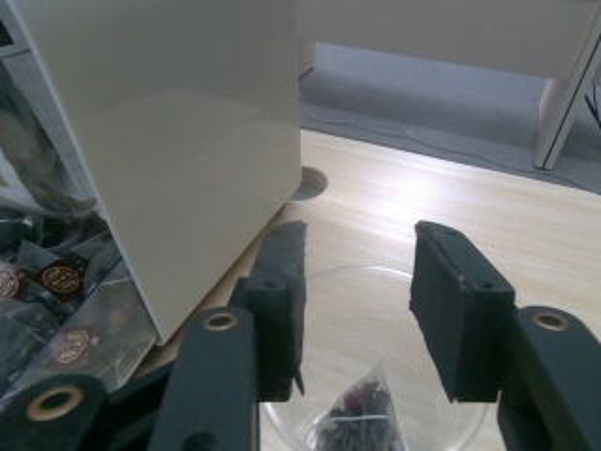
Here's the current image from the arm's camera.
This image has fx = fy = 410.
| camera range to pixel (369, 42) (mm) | 1480 |
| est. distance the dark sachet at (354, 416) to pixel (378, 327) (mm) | 78 |
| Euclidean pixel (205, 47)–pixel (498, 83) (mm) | 2191 |
